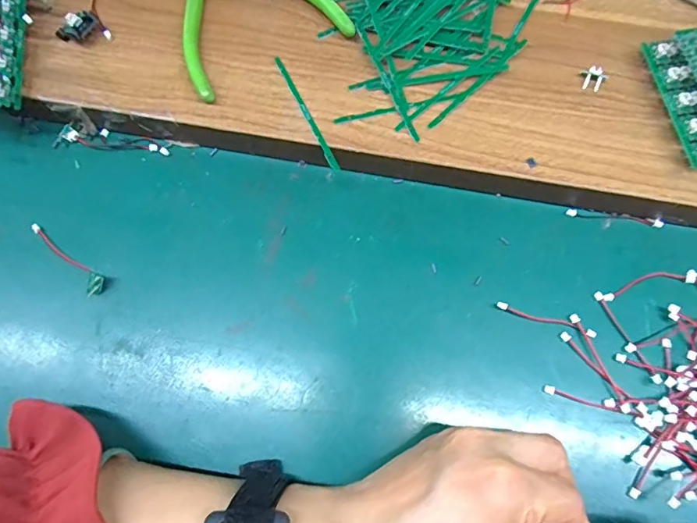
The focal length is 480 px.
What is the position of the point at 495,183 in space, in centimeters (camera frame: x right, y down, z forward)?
(9.2, -4.9, 30.0)

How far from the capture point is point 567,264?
289 millimetres

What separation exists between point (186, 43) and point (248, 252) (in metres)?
0.137

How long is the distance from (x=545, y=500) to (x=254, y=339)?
0.169 meters

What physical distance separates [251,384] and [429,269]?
12.4cm

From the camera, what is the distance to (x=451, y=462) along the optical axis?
20.3 centimetres

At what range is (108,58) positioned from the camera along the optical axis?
303 mm

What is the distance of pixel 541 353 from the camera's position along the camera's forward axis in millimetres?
273

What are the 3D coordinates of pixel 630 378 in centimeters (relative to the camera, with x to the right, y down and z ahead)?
(15.8, 6.5, 26.8)

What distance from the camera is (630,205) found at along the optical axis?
295 millimetres

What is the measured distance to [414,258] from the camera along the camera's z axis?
0.951 ft

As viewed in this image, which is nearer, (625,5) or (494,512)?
(494,512)

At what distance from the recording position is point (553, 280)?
286 millimetres

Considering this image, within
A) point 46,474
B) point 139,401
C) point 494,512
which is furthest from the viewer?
point 139,401

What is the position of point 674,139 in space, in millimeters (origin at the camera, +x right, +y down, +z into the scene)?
(193, -72, 282)

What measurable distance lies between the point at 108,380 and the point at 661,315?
32.2cm

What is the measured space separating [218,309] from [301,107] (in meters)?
0.133

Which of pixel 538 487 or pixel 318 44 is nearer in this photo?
pixel 538 487

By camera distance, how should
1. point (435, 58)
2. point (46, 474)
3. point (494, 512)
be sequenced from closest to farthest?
point (494, 512)
point (46, 474)
point (435, 58)

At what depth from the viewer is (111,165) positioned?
31.3cm

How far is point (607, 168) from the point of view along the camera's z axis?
280 millimetres

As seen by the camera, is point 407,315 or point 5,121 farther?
point 5,121

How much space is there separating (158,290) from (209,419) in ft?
0.271
